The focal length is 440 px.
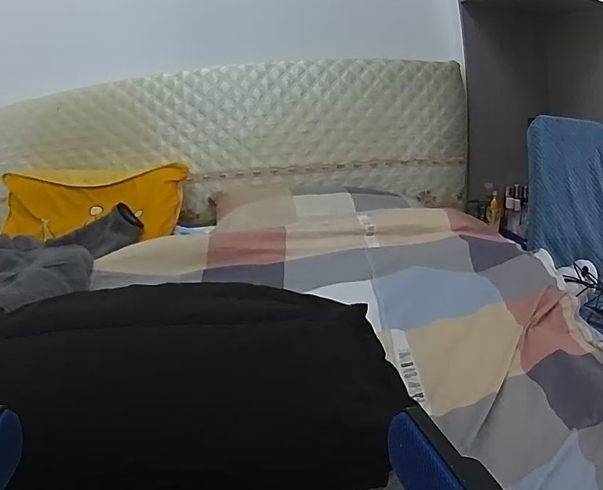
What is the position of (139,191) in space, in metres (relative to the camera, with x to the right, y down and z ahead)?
(-0.460, -0.159, 1.208)

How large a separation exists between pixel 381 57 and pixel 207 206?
30.14 inches

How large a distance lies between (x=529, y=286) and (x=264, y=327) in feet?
2.001

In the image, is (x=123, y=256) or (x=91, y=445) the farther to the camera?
(x=123, y=256)

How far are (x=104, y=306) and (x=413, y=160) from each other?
1.158 metres

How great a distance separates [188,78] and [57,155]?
500 millimetres

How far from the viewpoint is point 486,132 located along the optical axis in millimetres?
1424

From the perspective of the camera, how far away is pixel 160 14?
126.4cm

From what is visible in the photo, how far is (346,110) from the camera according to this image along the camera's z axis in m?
1.343

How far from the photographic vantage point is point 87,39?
1.254 m

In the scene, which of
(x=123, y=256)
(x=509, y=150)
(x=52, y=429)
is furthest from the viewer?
(x=509, y=150)

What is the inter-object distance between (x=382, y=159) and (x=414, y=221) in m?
0.364

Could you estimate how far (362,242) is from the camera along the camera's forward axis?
1.014 metres

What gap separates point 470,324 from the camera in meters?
0.704

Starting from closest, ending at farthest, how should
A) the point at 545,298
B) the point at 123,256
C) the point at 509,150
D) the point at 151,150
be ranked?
1. the point at 545,298
2. the point at 123,256
3. the point at 151,150
4. the point at 509,150

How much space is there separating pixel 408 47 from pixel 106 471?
1.473 meters

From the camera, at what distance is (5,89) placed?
1.258 metres

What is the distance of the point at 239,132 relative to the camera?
1.332 meters

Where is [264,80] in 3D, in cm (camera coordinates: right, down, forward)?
(-9.6, -50.6, 130.3)

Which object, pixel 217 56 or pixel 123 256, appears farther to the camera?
pixel 217 56

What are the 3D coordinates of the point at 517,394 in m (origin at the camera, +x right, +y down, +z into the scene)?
(0.301, 0.187, 0.522)

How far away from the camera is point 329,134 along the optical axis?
135.9 centimetres

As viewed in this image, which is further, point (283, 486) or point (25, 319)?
point (25, 319)
